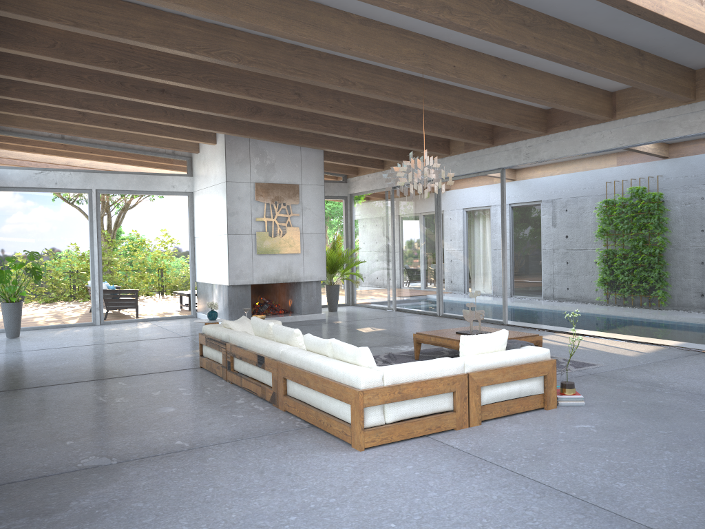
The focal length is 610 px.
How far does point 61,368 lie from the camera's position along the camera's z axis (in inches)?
297

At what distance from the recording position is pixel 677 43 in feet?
22.2

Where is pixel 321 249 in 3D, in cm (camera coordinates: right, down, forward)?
(-63, -31, 1223)

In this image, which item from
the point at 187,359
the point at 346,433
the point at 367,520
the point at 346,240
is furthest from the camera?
the point at 346,240

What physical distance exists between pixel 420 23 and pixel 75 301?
877 centimetres

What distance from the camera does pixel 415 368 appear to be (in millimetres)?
4486

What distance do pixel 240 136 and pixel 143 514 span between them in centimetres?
843

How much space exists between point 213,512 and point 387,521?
3.09ft

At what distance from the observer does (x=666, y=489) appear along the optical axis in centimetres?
344

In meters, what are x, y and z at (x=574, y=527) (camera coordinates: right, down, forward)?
(1.09, 1.29, 3.00)

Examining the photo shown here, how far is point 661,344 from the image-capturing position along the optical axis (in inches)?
324

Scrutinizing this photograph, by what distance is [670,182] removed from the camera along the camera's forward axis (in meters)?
12.3

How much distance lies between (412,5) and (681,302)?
9656 millimetres

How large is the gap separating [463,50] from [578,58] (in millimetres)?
1347

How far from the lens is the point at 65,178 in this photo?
1174 cm

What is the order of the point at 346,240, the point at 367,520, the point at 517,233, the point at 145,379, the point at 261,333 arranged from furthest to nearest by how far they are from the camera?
the point at 517,233
the point at 346,240
the point at 145,379
the point at 261,333
the point at 367,520

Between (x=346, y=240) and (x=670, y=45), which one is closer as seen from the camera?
(x=670, y=45)

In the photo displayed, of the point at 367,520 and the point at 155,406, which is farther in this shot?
the point at 155,406

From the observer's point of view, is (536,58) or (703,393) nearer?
(703,393)

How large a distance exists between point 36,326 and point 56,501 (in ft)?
30.1

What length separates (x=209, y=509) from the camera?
10.9 feet

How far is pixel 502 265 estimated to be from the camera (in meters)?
10.7

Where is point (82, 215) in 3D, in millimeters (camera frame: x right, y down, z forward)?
(-5292, -950, 11956)
